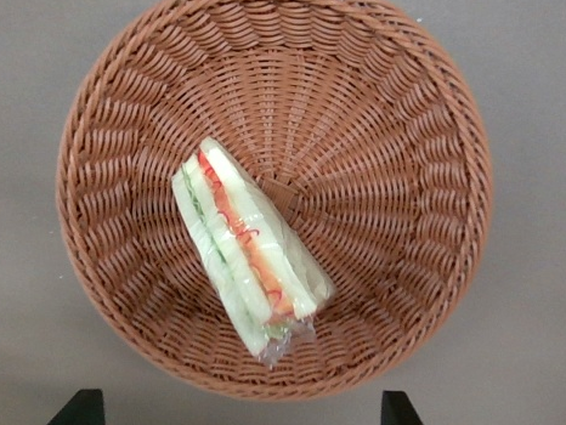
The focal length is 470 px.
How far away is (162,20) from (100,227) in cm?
14.8

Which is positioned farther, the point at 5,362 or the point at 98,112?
the point at 5,362

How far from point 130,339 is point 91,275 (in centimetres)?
5.6

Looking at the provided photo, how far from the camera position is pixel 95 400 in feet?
0.46

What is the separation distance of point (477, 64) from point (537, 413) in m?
0.31

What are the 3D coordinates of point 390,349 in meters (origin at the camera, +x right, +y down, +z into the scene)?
(0.078, 0.100, 0.337)

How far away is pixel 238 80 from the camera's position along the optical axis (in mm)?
339

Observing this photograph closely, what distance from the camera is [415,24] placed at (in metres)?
0.29

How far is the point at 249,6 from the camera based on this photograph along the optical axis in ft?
0.98

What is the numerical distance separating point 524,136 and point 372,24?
0.16 metres

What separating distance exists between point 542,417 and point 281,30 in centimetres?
39.4

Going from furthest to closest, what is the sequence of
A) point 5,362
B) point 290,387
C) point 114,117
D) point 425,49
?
1. point 5,362
2. point 290,387
3. point 114,117
4. point 425,49

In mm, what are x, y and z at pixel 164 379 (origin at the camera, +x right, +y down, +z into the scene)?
(-105, 148, 406)

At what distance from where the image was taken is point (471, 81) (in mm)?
352

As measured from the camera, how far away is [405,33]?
0.959 ft

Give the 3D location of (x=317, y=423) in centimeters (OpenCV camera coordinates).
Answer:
(3.1, 19.1, 41.4)

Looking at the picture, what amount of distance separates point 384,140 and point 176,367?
227 mm

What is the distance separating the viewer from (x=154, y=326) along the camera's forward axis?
352mm

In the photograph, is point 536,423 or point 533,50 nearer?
point 533,50

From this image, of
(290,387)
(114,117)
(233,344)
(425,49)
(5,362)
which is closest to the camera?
(425,49)

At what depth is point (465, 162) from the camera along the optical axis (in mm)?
311

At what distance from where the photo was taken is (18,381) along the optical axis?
1.340 ft

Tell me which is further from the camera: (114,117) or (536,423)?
(536,423)
